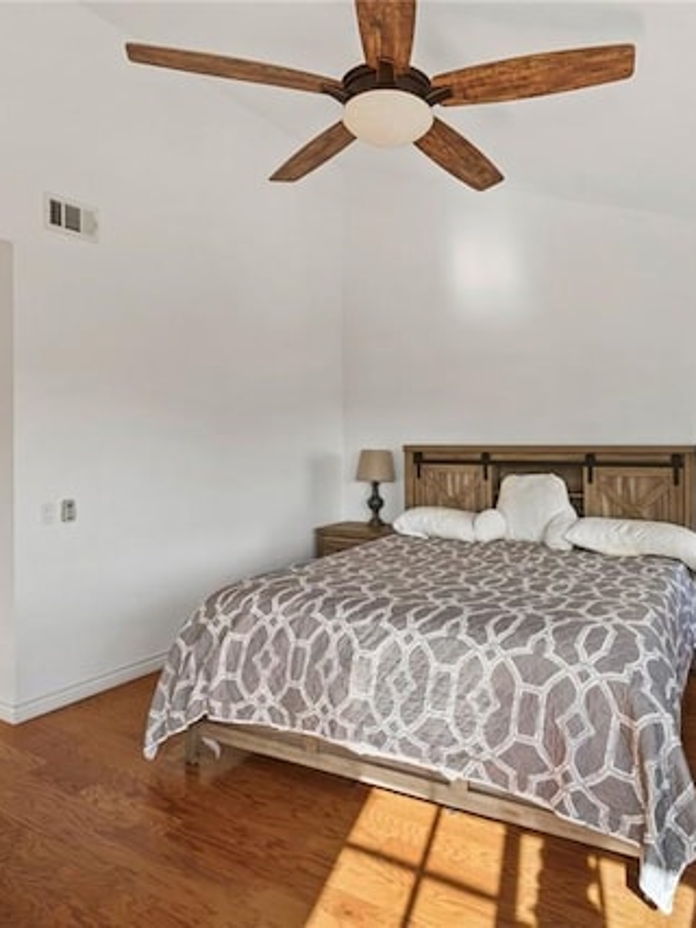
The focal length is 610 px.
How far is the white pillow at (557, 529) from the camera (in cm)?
388.1
